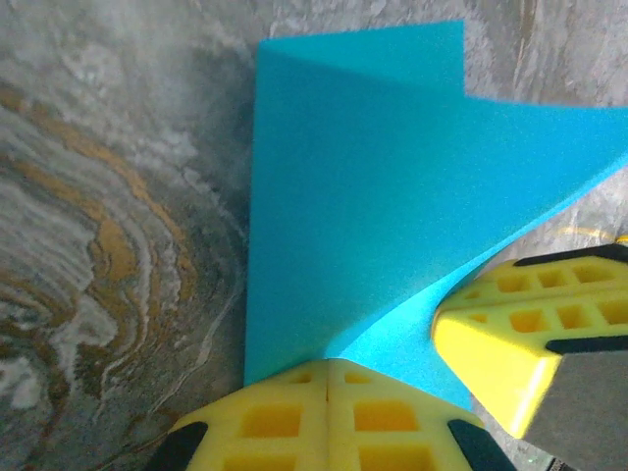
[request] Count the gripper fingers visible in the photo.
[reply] There are two gripper fingers visible.
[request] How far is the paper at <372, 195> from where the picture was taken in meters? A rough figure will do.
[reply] 0.09 meters.
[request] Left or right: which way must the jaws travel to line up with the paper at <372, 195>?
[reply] Right.
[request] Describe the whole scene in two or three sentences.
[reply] A bright blue sheet, folded over on itself, lies on a grey stone-like surface with swirling brown and white veins. Yellow gripper fingers with grids of recessed openings and black edges reach in from the bottom and the right.
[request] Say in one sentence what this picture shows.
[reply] A gripper with yellow fingers is at a folded sheet of blue, paper-like material on a grey and brown marbled surface.
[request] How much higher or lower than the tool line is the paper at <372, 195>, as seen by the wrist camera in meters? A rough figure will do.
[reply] Up: 0.04 meters.
